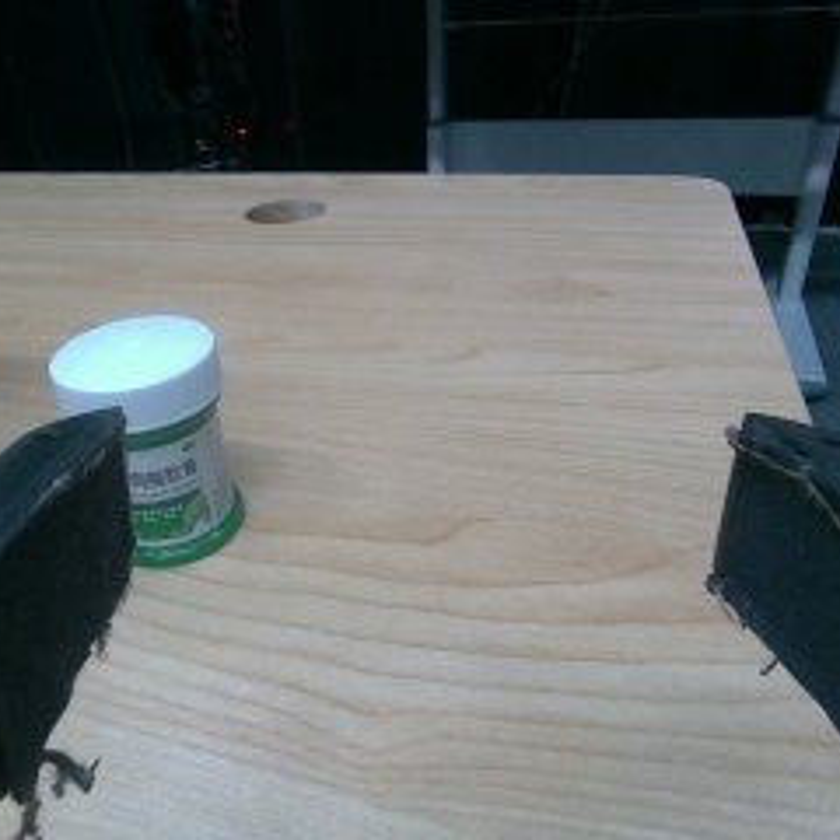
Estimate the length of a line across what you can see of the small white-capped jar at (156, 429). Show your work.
Actual size ≈ 6.5 cm
Endpoints: (119, 319), (198, 555)
Size in pixels = sqrt((198 - 119)^2 + (555 - 319)^2) = 249 px
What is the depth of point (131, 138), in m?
2.15
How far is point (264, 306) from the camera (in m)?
0.34
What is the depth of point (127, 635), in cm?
17.9
